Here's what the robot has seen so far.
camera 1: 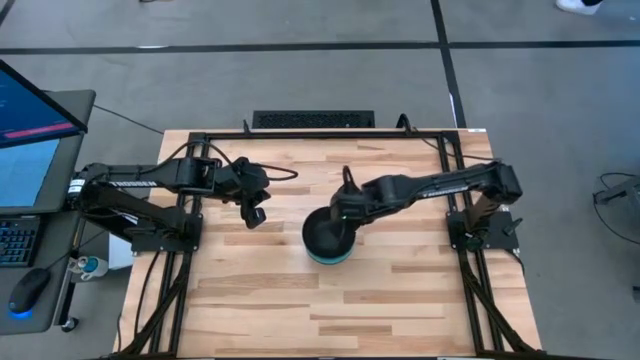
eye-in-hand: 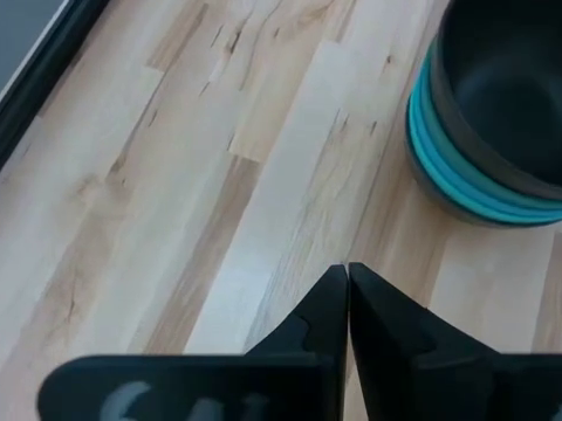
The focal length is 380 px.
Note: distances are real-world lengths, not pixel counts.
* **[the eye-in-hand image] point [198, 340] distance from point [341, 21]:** 338 millimetres
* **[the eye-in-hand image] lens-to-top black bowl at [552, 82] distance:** 275 millimetres
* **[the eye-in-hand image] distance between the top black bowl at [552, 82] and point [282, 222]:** 241 millimetres
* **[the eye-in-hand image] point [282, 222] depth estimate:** 334 millimetres
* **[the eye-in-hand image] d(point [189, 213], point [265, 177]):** 75 millimetres
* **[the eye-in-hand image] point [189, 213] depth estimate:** 342 millimetres
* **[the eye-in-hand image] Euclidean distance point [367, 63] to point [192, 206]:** 220 millimetres
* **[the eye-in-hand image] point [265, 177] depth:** 347 millimetres
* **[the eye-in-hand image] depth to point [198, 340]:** 311 millimetres
